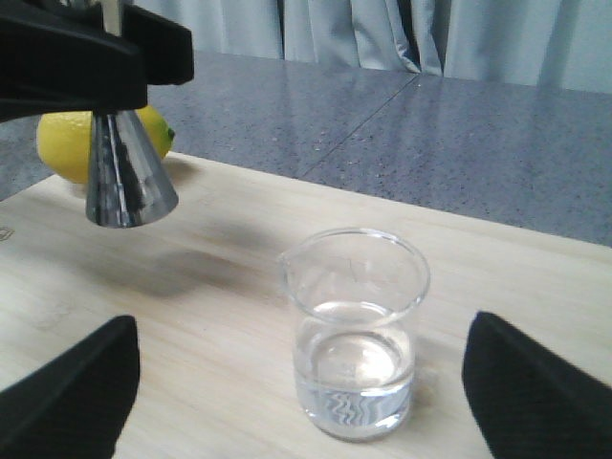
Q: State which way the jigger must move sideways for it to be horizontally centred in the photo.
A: Right
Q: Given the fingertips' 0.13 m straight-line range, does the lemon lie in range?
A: No
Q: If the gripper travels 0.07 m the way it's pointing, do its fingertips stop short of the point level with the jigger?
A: Yes
